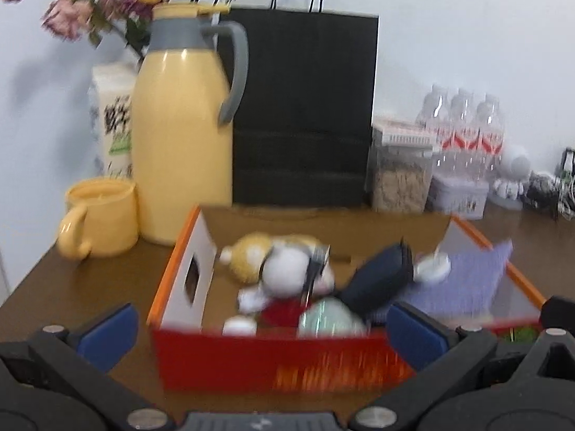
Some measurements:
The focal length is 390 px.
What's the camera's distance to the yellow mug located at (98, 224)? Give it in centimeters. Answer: 45.3 centimeters, roughly.
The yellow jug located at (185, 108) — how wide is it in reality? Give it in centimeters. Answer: Roughly 13.0 centimeters.
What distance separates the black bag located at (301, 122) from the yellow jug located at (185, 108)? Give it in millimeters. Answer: Roughly 219 millimeters.
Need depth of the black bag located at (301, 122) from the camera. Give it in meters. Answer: About 0.607 meters from the camera.
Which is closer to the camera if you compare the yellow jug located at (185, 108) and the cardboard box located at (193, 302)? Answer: Looks like the cardboard box.
